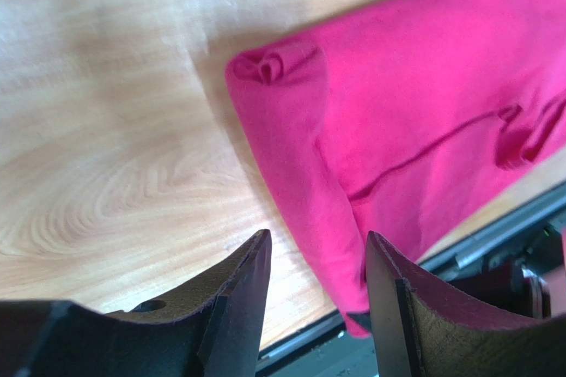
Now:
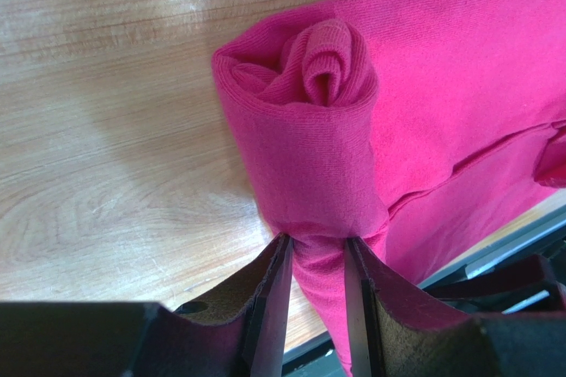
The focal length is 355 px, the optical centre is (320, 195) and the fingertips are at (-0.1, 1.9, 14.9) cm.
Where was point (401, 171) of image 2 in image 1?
[377, 150]
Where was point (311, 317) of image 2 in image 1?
[321, 292]
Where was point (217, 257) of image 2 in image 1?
[247, 219]
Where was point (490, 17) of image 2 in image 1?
[425, 33]
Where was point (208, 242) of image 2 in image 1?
[242, 204]
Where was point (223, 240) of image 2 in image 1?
[251, 204]
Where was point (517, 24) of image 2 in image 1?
[446, 37]
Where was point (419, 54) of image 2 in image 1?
[380, 59]
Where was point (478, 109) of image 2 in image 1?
[433, 102]
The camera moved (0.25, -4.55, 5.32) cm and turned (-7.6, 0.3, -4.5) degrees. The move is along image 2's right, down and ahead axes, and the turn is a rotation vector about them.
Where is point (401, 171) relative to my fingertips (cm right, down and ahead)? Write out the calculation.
In image 1: (377, 150)
Lens distortion: small
With the camera's turn undone = (377, 150) rotated by (7.6, -0.3, 4.5) degrees = (382, 106)
Disparity in y = 106 - 171 = -65 px
Pixels from centre = 106 - 195 = -89 px
Depth = (focal length * move down - pixels from centre * move ahead) / disparity = (355 * (-4.55) - (-89) * 5.32) / (-65) = (-1615.25 - (-473.48)) / (-65) = -1141.77 / (-65) = 17.6 cm
Right of the camera = (x - centre x) * depth / focal length = (401 - 320) * 17.6 / 355 = 4.0 cm
Down from the camera = (y - centre y) * depth / focal length = (171 - 195) * 17.6 / 355 = -1.2 cm
Offset = (right, down, depth) - fingertips = (4.0, -1.2, 17.6) - (-0.1, 1.9, 14.9) = (4.1, -3.1, 2.7) cm
Between the fingers? no
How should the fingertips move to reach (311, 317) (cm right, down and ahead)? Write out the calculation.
In image 1: (321, 292)
Lens distortion: small
With the camera's turn undone = (321, 292) rotated by (7.6, -0.3, 4.5) degrees = (314, 243)
Disparity in y = 243 - 317 = -74 px
Pixels from centre = 243 - 195 = 48 px
Depth = (focal length * move down - pixels from centre * move ahead) / disparity = (355 * (-4.55) - 48 * 5.32) / (-74) = (-1615.25 - 255.36) / (-74) = -1870.61 / (-74) = 25.3 cm
Right of the camera = (x - centre x) * depth / focal length = (311 - 320) * 25.3 / 355 = -0.6 cm
Down from the camera = (y - centre y) * depth / focal length = (317 - 195) * 25.3 / 355 = 8.7 cm
Offset = (right, down, depth) - fingertips = (-0.6, 8.7, 25.3) - (-0.1, 1.9, 14.9) = (-0.5, 6.8, 10.4) cm
Between the fingers? no
